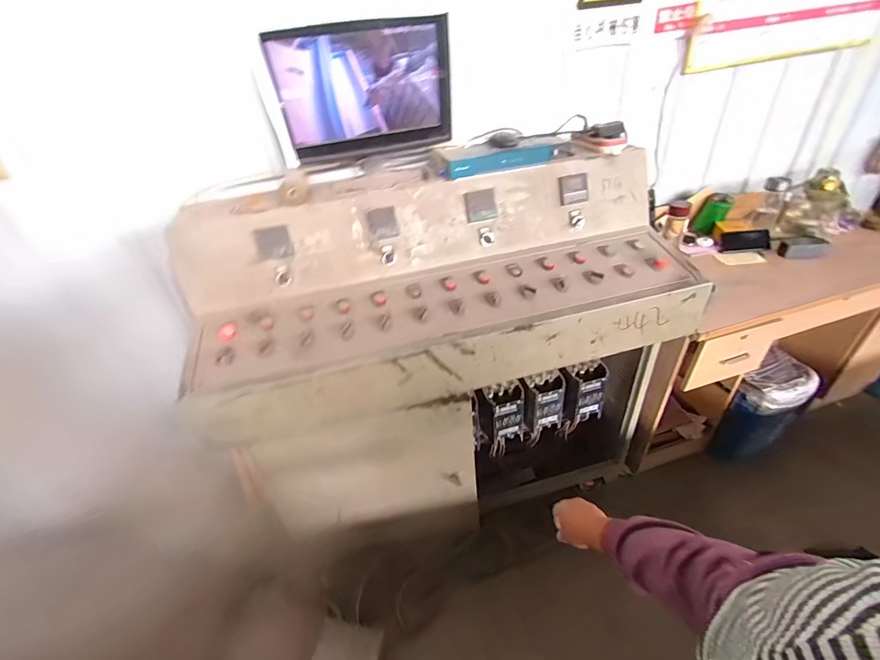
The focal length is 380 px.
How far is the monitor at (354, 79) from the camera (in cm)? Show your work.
Edge pixels: (275, 94), (449, 71)
Actual size ≈ 39.3 cm
Size in pixels = √((449 - 275)² + (94 - 71)²) = 176 px
Depth = focal length × actual size / size in pixels = 380 × 39.3 / 176 = 84.9 cm
